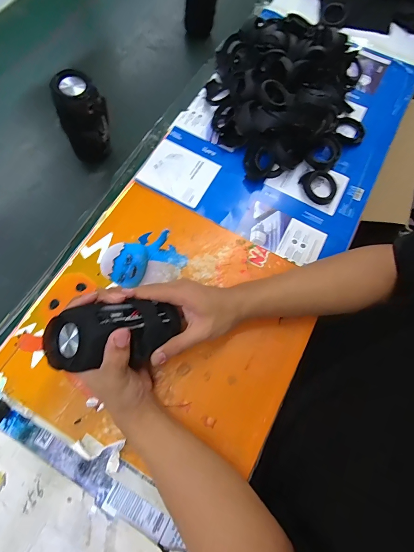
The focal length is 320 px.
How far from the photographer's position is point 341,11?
699 mm

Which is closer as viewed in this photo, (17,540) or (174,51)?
(17,540)

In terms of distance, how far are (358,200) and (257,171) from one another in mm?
185

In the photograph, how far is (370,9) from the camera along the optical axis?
0.731 m

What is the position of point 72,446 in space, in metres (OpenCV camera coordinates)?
(-0.172, 0.214, 0.410)

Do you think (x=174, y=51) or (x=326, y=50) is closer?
(x=326, y=50)

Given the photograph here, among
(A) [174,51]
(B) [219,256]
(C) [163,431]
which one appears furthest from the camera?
(A) [174,51]

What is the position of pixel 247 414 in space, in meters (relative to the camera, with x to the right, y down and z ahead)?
(0.053, 0.184, 0.442)

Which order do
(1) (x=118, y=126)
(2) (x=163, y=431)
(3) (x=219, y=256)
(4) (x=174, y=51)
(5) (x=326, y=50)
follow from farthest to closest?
(1) (x=118, y=126), (4) (x=174, y=51), (5) (x=326, y=50), (3) (x=219, y=256), (2) (x=163, y=431)

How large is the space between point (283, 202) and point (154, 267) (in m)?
0.249

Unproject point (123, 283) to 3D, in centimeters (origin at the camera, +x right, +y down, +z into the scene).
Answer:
(-12.9, 1.0, 48.0)

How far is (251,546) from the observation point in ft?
1.098

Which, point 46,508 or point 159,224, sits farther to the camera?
point 159,224

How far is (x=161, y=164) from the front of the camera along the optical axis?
552mm

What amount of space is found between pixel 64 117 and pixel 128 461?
0.494m

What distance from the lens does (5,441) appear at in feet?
1.331

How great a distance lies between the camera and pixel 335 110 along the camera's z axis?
1.865ft

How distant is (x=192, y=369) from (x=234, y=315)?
107 millimetres

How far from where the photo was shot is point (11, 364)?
1.416 feet

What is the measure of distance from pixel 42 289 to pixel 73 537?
0.313 meters

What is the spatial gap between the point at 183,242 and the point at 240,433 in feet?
0.931

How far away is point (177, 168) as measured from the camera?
0.553m

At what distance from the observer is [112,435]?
41.8 cm
